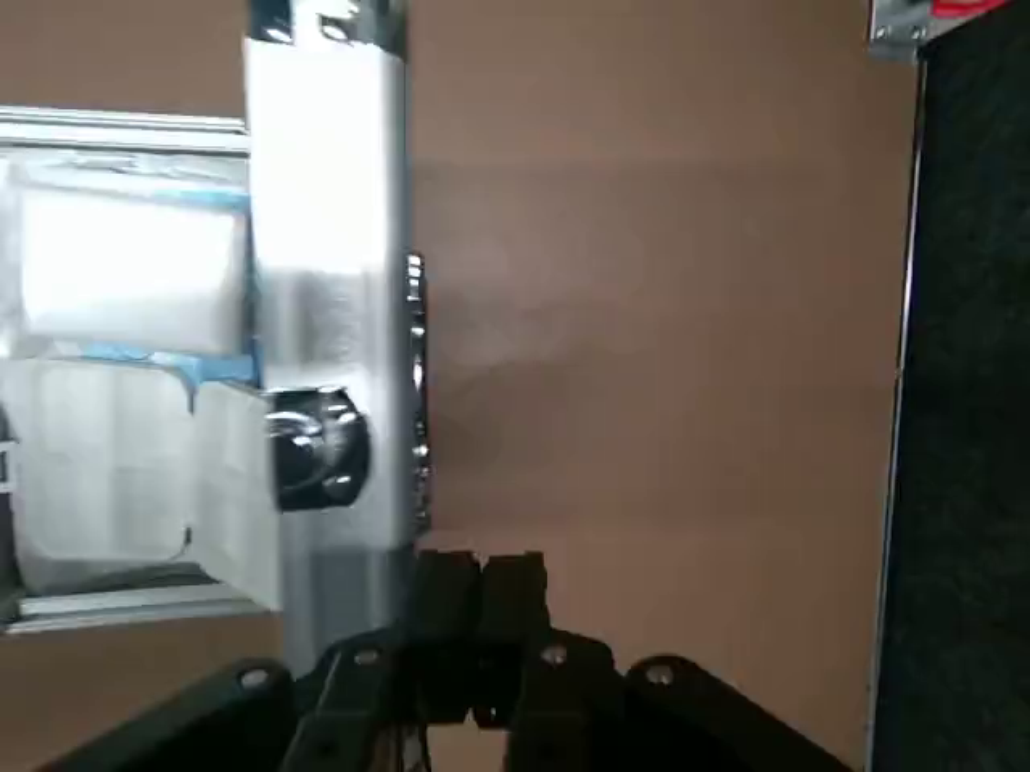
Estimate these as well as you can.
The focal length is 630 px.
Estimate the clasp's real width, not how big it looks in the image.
Approx. 1.0 inches.
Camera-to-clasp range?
Approx. 6.4 inches.
